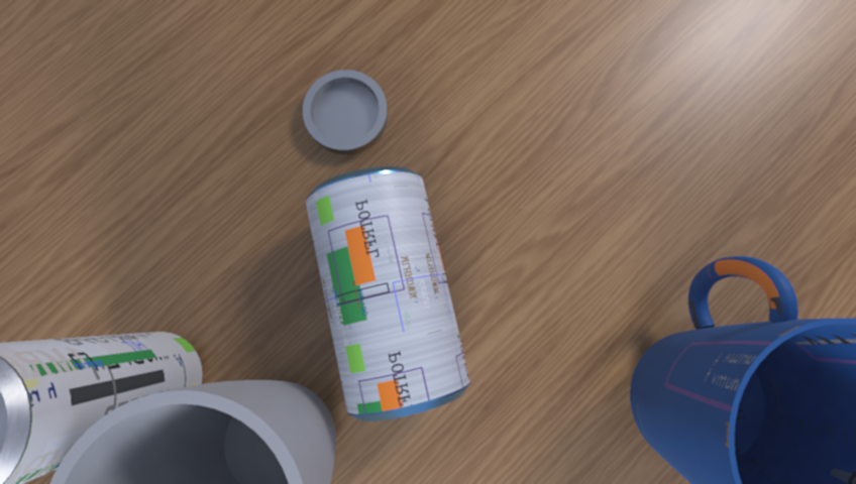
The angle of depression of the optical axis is 82 deg.
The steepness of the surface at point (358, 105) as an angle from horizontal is 0 deg.
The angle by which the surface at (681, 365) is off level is 85 deg.
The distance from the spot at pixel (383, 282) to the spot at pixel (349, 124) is 12.6 centimeters.
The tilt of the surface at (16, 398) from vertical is 45 deg.
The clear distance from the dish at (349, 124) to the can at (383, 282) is 3.1 centimeters.
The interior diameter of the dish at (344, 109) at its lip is 4.3 centimeters.
